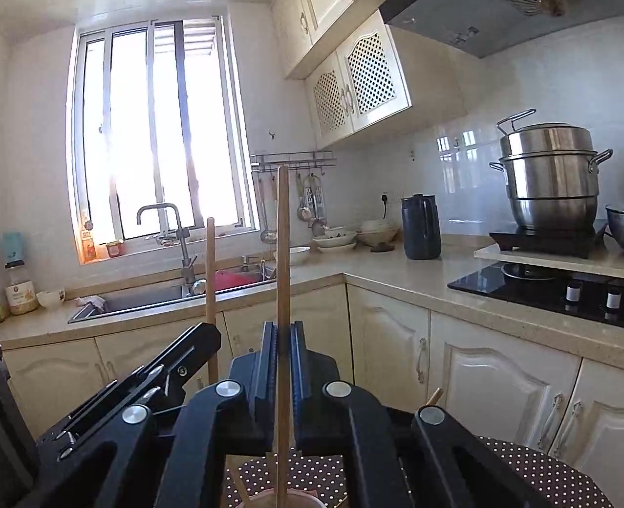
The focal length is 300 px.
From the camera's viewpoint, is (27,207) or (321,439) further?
(27,207)

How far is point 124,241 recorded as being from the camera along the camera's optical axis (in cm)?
128.3

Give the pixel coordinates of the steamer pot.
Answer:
[549,173]

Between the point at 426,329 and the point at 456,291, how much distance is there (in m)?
0.125

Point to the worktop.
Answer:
[404,271]

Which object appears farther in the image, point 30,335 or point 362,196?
point 362,196

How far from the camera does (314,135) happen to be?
62.58 inches

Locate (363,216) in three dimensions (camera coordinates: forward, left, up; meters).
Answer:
(1.739, -0.306, 0.219)

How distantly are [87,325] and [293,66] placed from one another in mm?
1518

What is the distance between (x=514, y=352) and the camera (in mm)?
466

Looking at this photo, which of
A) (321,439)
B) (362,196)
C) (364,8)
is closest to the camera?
(321,439)

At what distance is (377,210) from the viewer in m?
1.727

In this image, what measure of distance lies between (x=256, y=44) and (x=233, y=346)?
5.227 feet

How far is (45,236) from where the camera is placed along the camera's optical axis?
101.7cm

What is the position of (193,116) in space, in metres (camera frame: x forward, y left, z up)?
(1.418, 0.628, 0.754)

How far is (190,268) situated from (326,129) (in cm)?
97.6

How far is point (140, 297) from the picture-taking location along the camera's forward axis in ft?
3.861

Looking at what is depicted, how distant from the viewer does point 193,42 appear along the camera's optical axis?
1.368 metres

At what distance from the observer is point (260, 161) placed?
1.471m
